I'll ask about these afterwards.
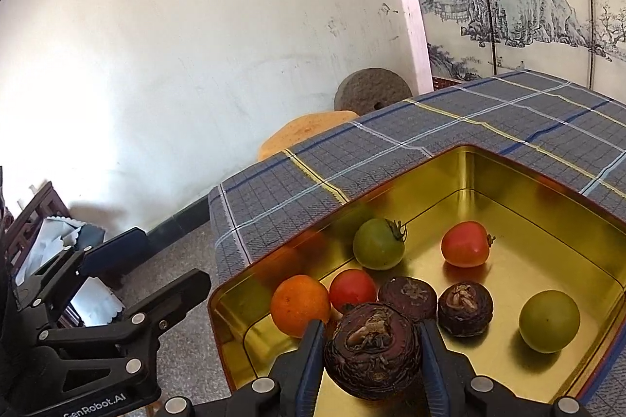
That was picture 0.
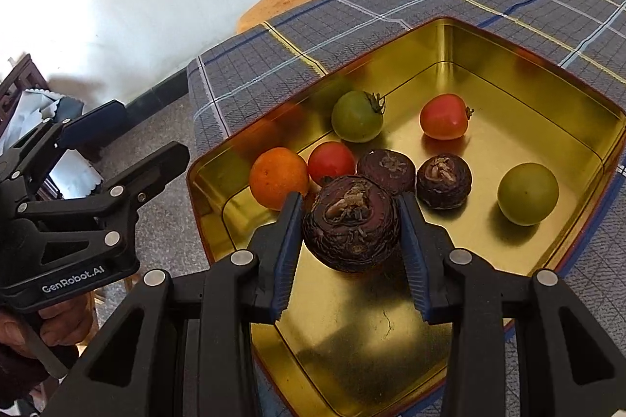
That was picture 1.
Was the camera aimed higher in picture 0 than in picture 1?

Yes.

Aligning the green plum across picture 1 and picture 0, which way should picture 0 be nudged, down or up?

Up.

